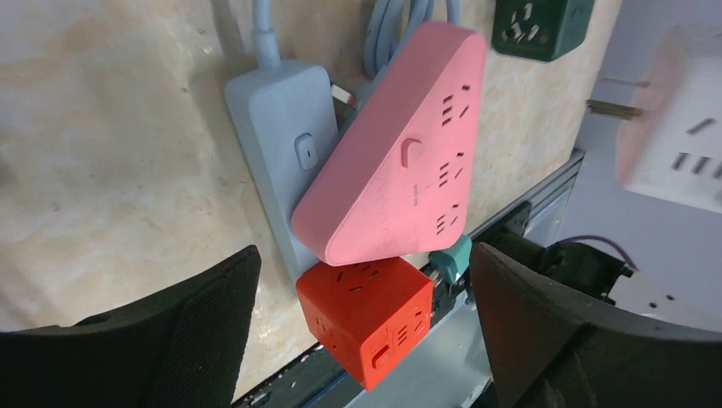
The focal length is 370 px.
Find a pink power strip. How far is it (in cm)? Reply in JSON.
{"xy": [384, 201], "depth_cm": 18.7}
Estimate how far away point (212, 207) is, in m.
0.194
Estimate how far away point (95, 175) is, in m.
0.151
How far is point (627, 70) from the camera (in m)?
0.575
